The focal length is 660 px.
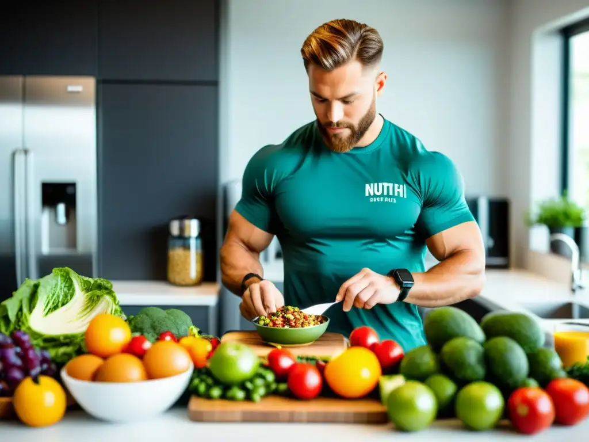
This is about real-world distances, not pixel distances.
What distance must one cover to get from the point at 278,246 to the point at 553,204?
1.62m

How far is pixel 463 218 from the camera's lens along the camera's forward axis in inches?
78.2

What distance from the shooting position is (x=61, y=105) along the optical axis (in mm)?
3447

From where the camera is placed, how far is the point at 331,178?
6.56 feet

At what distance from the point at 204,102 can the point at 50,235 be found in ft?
3.57

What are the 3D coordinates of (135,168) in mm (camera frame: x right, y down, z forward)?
(-846, -280, 3498)

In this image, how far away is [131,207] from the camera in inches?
138

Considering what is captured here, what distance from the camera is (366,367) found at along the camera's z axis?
130 cm

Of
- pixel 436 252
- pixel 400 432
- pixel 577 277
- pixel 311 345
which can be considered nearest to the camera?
pixel 400 432

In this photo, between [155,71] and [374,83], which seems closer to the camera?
[374,83]

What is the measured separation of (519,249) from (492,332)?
9.49 ft

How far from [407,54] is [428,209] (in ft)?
7.57

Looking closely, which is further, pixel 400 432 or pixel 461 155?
pixel 461 155

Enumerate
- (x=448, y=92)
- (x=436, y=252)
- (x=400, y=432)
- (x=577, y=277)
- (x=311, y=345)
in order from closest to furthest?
(x=400, y=432) < (x=311, y=345) < (x=436, y=252) < (x=577, y=277) < (x=448, y=92)

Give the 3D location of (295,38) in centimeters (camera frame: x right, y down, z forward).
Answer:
(1, -112, 405)

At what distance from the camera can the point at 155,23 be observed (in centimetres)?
343

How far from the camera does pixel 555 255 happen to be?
356cm

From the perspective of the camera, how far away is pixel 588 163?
3.69 m

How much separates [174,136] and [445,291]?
1.99m

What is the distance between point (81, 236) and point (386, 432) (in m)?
2.65

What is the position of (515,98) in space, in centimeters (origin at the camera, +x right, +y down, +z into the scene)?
(135, -75, 402)

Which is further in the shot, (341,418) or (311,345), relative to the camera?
(311,345)

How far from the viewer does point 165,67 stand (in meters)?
3.45
